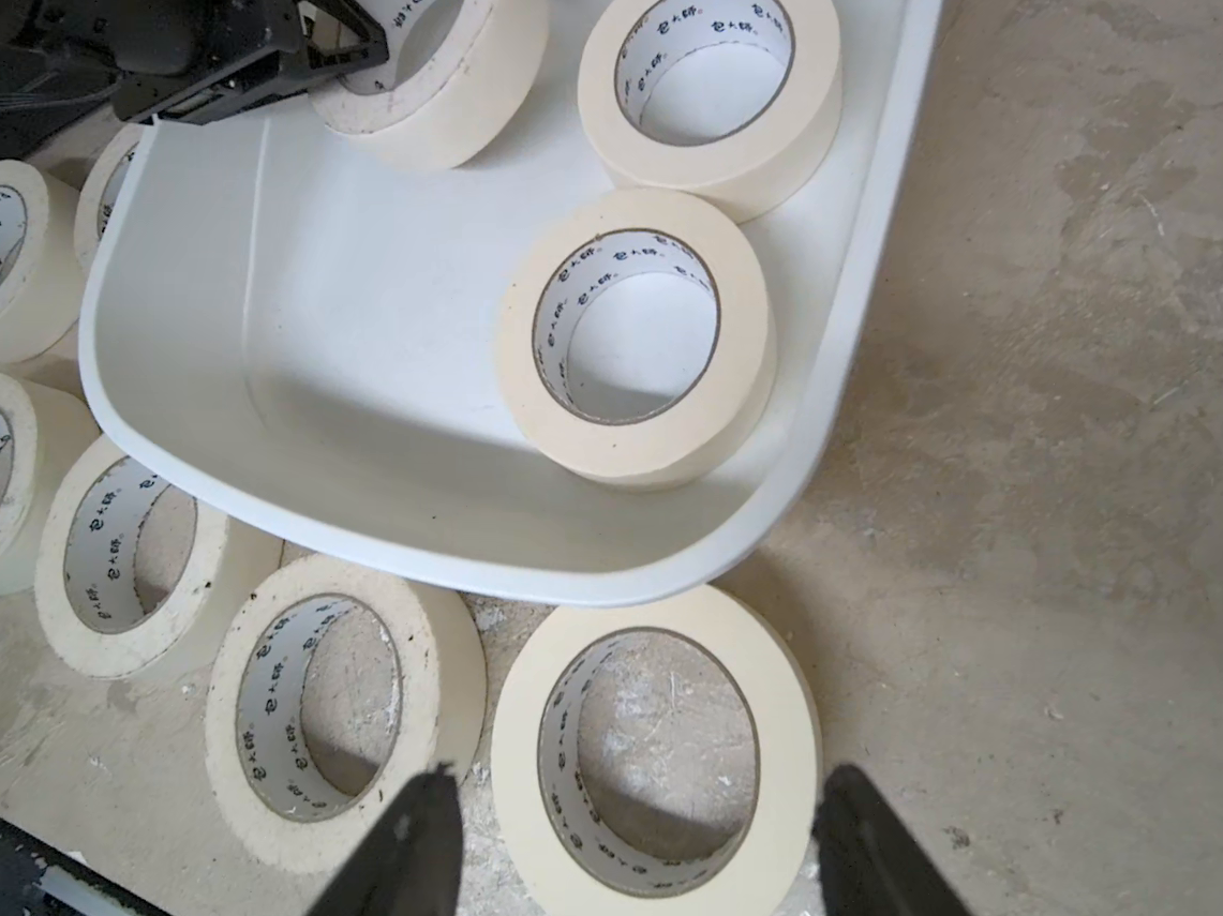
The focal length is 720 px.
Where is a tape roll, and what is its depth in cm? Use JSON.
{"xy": [651, 912], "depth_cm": 23.7}
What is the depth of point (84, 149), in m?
0.490
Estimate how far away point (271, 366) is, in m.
0.377
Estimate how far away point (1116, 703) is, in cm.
24.6
